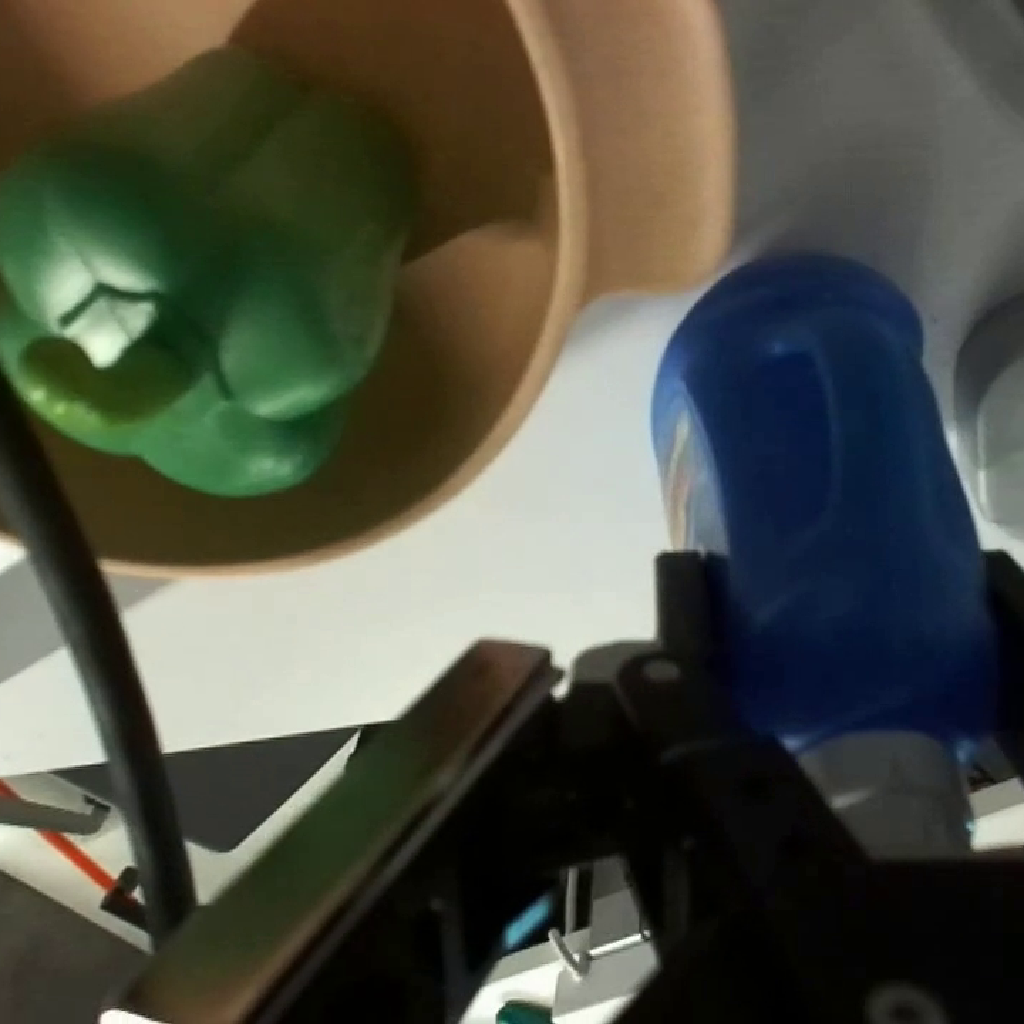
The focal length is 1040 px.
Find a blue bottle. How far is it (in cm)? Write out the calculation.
Pixel: (817, 470)
Edge pixels: (726, 590), (973, 523)
Span in the image = sqrt((973 - 726)**2 + (590 - 523)**2) = 256 px
Actual span ~ 3.8 cm
Depth = focal length * actual span / span in the image = 1040 * 3.8 / 256 = 15.4 cm
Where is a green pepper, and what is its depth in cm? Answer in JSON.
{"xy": [206, 269], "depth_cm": 11.9}
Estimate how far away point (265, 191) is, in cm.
12.7
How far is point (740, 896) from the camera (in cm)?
8.2
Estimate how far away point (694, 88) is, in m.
0.109
